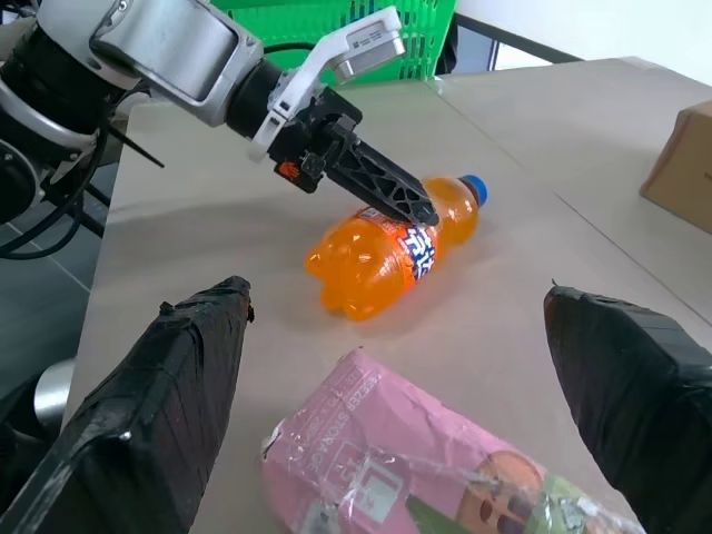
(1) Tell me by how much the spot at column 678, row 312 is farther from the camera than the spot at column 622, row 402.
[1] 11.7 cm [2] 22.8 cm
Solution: 2
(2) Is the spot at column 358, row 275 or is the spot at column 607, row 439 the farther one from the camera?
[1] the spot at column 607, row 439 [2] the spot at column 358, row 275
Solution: 2
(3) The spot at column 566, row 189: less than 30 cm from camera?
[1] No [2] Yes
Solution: 1
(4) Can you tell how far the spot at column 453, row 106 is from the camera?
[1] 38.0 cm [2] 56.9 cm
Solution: 2
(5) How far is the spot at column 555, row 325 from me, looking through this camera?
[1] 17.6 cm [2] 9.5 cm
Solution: 2
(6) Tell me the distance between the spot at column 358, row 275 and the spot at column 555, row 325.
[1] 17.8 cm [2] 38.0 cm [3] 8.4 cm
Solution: 1
